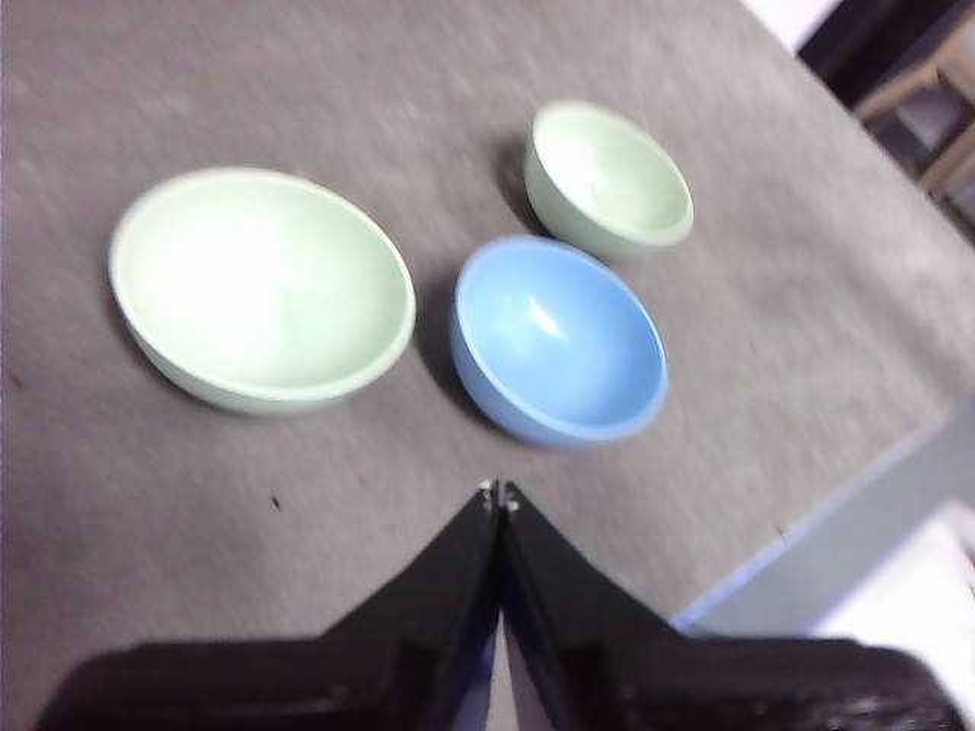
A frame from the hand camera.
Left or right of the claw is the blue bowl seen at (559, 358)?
Right.
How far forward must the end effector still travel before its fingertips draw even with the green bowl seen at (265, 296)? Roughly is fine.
252 mm.
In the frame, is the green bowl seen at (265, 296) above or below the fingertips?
Above.
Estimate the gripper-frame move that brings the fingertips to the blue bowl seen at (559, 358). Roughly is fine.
Right: 39 mm, down: 80 mm, forward: 306 mm.
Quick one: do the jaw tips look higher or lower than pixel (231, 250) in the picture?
Lower.
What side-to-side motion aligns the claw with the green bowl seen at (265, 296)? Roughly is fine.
Left: 127 mm.
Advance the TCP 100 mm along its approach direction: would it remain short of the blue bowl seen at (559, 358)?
Yep.
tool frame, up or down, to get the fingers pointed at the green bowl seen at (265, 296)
Down.
